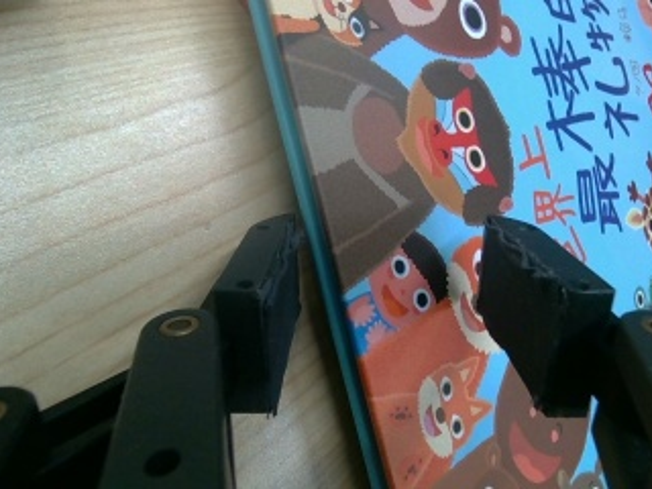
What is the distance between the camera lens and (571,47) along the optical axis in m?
0.158

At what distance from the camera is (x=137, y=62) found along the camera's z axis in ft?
0.325

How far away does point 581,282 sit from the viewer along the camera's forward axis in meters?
0.071

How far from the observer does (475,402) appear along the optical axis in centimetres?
10.9

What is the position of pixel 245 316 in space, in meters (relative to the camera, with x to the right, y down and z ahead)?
(-0.013, 0.011, 0.070)

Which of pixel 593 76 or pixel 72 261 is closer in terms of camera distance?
pixel 72 261

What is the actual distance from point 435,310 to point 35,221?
8.6 cm

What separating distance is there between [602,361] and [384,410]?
4.5cm

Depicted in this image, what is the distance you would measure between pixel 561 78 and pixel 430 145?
7.5 centimetres

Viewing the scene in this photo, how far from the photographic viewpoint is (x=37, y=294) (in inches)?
3.36

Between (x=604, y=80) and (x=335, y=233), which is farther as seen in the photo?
(x=604, y=80)

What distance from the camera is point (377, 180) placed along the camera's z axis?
4.06 inches

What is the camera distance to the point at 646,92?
0.592ft

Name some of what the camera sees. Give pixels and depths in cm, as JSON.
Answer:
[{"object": "cover", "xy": [549, 153], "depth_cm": 13.9}]

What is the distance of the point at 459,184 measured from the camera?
0.116 metres

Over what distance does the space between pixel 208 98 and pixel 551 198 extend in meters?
0.105

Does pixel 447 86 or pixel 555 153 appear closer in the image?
pixel 447 86

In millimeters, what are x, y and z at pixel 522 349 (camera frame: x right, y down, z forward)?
(38, 20, 83)
